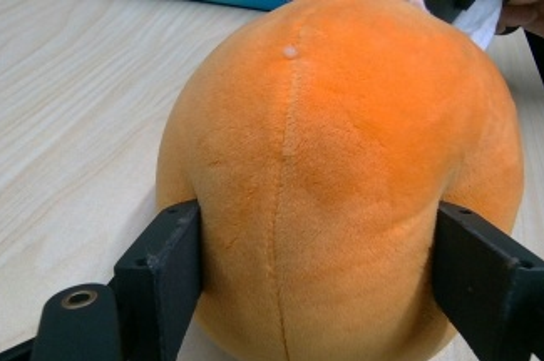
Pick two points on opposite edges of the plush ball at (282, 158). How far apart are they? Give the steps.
Actual size ≈ 7.2 cm
Edge pixels: (176, 101), (431, 238)
Apparent size = √((431 - 176)² + (238 - 101)²) = 289 px
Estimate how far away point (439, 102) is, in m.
0.08
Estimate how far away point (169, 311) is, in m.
0.07
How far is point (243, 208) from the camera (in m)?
0.08
